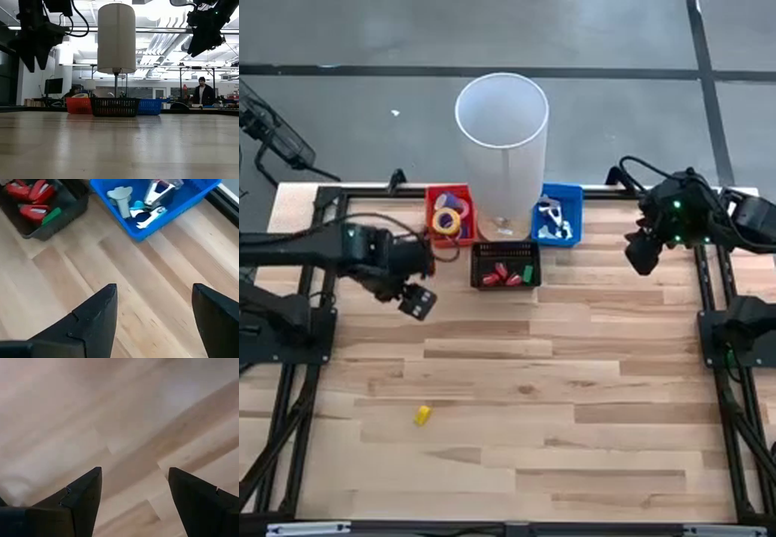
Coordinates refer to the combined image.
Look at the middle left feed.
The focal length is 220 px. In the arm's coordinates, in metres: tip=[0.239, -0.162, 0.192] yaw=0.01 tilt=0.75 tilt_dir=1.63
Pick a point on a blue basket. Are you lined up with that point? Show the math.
Blue basket: at (188, 182)
Spot straight below the gripper: (150, 324)
Gap right in the picture ~ 0.064 m
Gap up in the picture ~ 0.218 m
Picture right, in the arm's axes = (cos(yaw), sin(yaw)) = (cos(0.01), sin(0.01)) = (1.000, 0.010)
Picture up, in the arm's axes = (-sin(yaw), cos(yaw)) = (-0.010, 1.000)
Move = gap right * picture right + gap up * picture up = 0.064 * (1.000, 0.010) + 0.218 * (-0.010, 1.000) = (0.062, 0.219) m
Goal = tip + move = (0.239, -0.162) + (0.062, 0.219) = (0.301, 0.057) m
Distance to move = sqrt(0.062**2 + 0.219**2) = 0.228 m
Lined up (within 0.02 m)? 0.228 >= 0.02, so no
